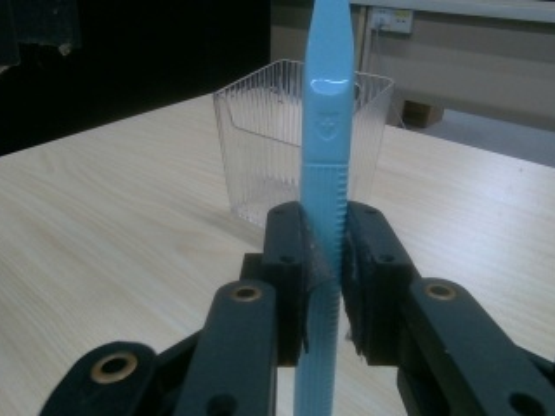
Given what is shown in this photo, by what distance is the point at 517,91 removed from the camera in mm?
1325

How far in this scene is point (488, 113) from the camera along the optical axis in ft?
4.664

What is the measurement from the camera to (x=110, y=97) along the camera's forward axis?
107.3 cm

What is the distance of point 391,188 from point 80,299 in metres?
0.283

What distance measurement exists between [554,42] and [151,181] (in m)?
1.413

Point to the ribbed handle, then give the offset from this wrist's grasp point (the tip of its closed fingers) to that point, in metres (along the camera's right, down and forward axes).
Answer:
(325,137), offset (-0.002, -0.021, -0.033)

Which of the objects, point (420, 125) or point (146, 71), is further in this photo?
point (420, 125)

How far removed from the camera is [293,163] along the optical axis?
0.257 meters

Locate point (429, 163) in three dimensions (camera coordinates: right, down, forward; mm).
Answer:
(171, -50, 419)

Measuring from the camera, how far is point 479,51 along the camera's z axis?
1.343 meters

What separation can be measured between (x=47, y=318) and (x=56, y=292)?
0.023 m

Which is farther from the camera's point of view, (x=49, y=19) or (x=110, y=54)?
(x=110, y=54)

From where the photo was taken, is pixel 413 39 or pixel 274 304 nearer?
pixel 274 304

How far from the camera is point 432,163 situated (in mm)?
419

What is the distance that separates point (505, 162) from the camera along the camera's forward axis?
1.389ft

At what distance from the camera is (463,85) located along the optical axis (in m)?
1.429

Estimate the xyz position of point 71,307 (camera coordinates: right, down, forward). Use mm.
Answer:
(-133, 65, 246)

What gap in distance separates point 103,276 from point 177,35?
1.085 m
